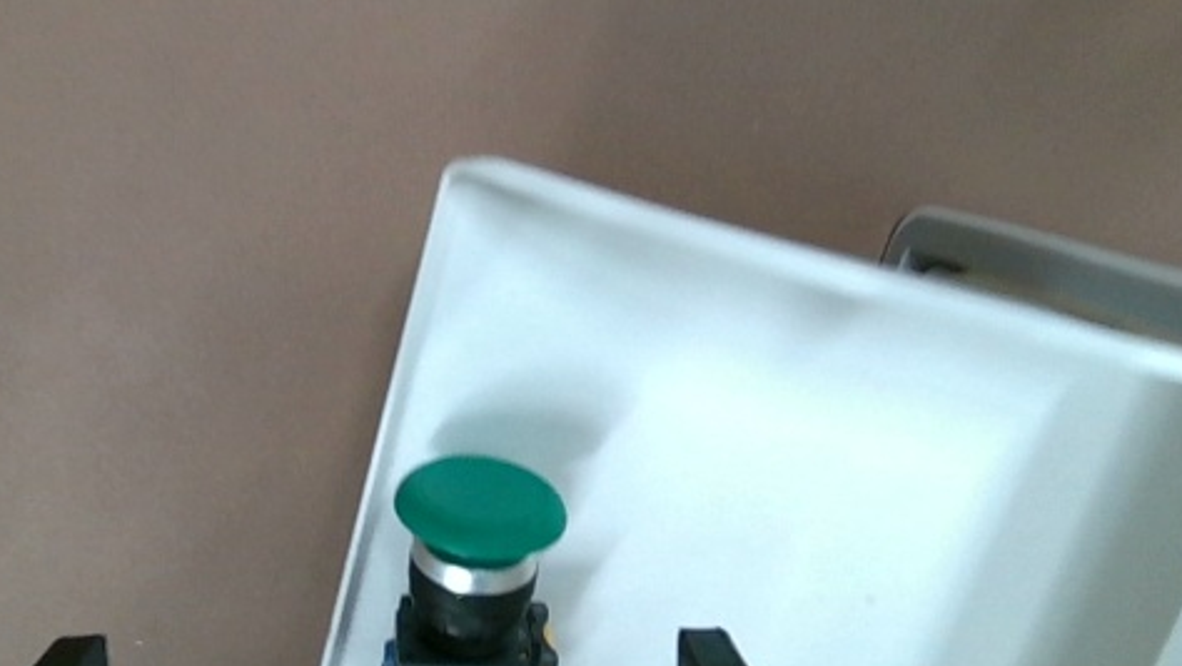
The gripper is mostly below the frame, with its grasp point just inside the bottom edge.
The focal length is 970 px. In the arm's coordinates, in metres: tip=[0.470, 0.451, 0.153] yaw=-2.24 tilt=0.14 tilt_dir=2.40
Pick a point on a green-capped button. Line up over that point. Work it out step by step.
Green-capped button: pixel (477, 624)
Where the gripper would land: (406, 531)
Error right in the picture: about 0.015 m
Error up in the picture: about -0.017 m
Picture right, in the arm's axes = (cos(yaw), sin(yaw)) = (cos(-2.24), sin(-2.24)) = (-0.620, -0.784)
Picture up, in the arm's axes = (-sin(yaw), cos(yaw)) = (0.784, -0.620)
Move = error right * picture right + error up * picture up = 0.015 * (-0.620, -0.784) + (-0.017) * (0.784, -0.620) = (-0.023, -0.001) m
Goal = tip + move = (0.470, 0.451) + (-0.023, -0.001) = (0.447, 0.450) m
Length of the move = sqrt((-0.023)^2 + (-0.001)^2) = 0.023 m
Already lined up (within 0.02 m)? 0.023 >= 0.02, so no
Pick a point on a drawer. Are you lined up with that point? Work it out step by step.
Drawer: pixel (801, 420)
Where the gripper would land: (406, 531)
Error right in the picture: about 0.095 m
Error up in the picture: about 0.011 m
Picture right, in the arm's axes = (cos(yaw), sin(yaw)) = (cos(-2.24), sin(-2.24)) = (-0.620, -0.784)
Picture up, in the arm's axes = (-sin(yaw), cos(yaw)) = (0.784, -0.620)
Move = error right * picture right + error up * picture up = 0.095 * (-0.620, -0.784) + 0.011 * (0.784, -0.620) = (-0.050, -0.081) m
Goal = tip + move = (0.470, 0.451) + (-0.050, -0.081) = (0.420, 0.370) m
Length of the move = sqrt((-0.050)^2 + (-0.081)^2) = 0.095 m
Lined up (within 0.02 m)? 0.095 >= 0.02, so no
